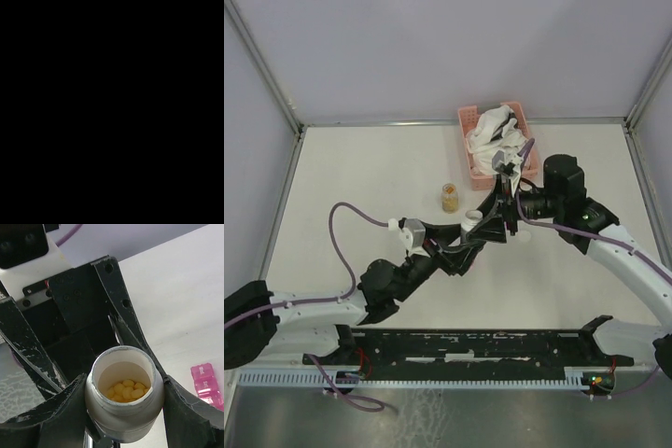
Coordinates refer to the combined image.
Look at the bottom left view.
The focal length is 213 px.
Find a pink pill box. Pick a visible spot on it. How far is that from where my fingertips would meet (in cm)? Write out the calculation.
Where the fingertips would meet: pixel (126, 379), depth ~ 14.9 cm
Pink pill box: pixel (206, 386), depth ~ 37.9 cm
Forward = object depth - fingertip depth = 37.9 - 14.9 = 23.0 cm
Right of the fingertips ~ 14.1 cm
Down from the fingertips ~ 3.9 cm
Total distance = sqrt(forward**2 + right**2 + down**2) = sqrt(23.0**2 + 14.1**2 + 3.9**2) = 27.3 cm
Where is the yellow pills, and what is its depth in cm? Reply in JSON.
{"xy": [126, 389], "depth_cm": 13.4}
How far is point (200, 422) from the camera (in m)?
0.072
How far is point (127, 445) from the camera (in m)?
0.408
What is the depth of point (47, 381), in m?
0.152
